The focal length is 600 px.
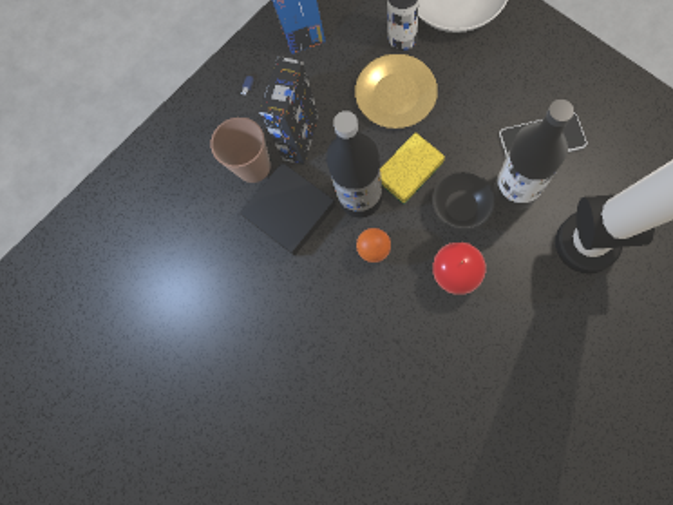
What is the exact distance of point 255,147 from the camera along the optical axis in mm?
1061

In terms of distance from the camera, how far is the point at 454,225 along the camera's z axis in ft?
3.26

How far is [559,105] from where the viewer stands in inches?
28.57

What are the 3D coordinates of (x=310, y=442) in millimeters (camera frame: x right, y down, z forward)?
(-39, 295, 960)

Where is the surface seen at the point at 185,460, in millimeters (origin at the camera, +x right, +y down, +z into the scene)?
(-234, 323, 975)

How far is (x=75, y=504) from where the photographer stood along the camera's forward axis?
978 millimetres

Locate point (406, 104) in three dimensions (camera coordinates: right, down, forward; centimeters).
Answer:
(12.6, -26.8, 106.8)

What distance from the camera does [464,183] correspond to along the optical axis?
1.01 m

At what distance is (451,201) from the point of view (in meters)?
1.02

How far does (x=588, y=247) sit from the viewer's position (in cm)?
84.2

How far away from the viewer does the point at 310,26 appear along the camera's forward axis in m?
1.06

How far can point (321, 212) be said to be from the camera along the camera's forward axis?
1013mm
